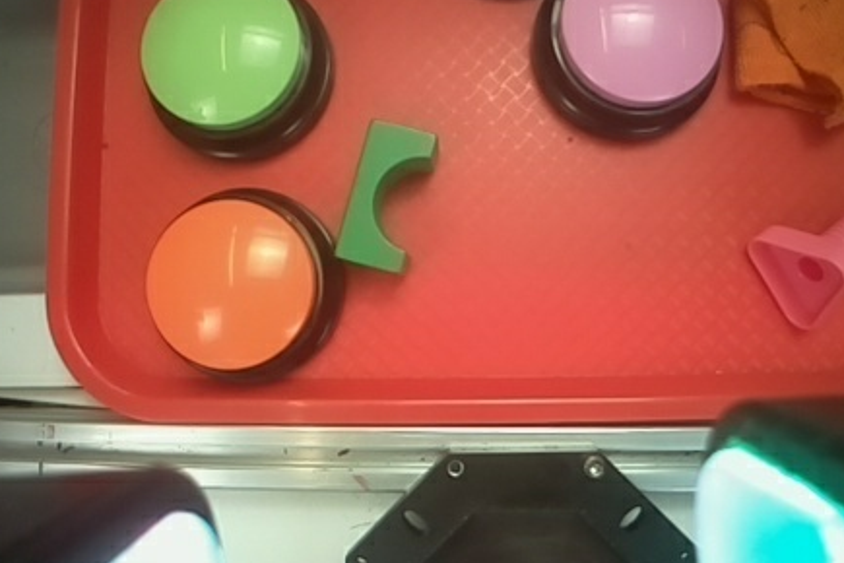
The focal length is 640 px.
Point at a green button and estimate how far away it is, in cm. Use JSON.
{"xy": [224, 61], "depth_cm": 26.0}
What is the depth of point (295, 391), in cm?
27.9
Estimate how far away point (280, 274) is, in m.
0.26
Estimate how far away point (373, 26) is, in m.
0.29
